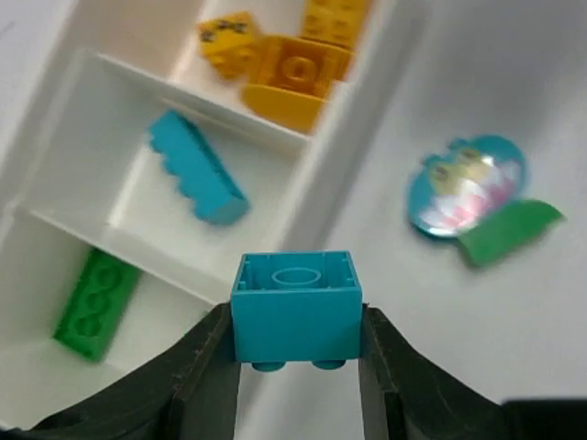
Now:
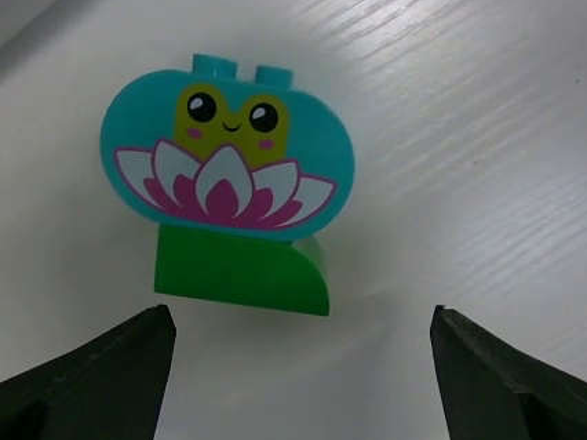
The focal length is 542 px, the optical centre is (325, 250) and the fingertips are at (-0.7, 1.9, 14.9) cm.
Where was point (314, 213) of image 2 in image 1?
[519, 178]
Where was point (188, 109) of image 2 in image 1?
[436, 178]
